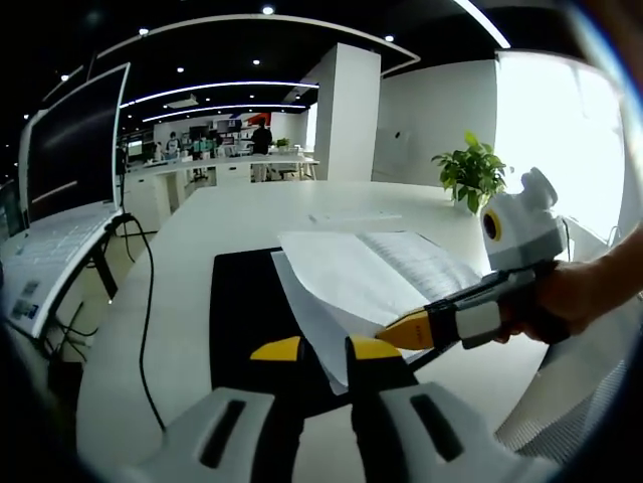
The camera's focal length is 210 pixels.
1. Please tell me the depth of the spot at <315, 349> as seen from the camera.
It's about 0.21 m away.
2. Find the distance between the spot at <480, 195> and the camera.
0.70 m from the camera.
3. whats closer to the camera the spot at <231, 193> or the spot at <427, 129>
The spot at <231, 193> is the nearer one.
